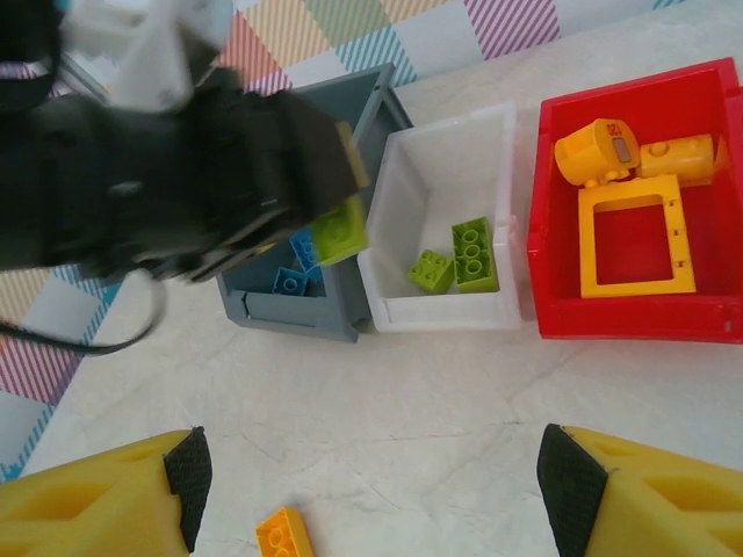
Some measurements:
**Question:** which way does the white container located at (447,171) need to move to get to the red container located at (694,99)? left or right?
A: left
B: right
**Answer:** B

**Question:** Which vertical direction in the frame moves the gripper away from the red container located at (694,99)?
A: up
B: down
**Answer:** B

**Question:** Along the gripper's pointing axis, does a displacement of 30 inches leave the fingertips short of the plane level with the white container located at (447,171)?
A: No
B: Yes
**Answer:** A

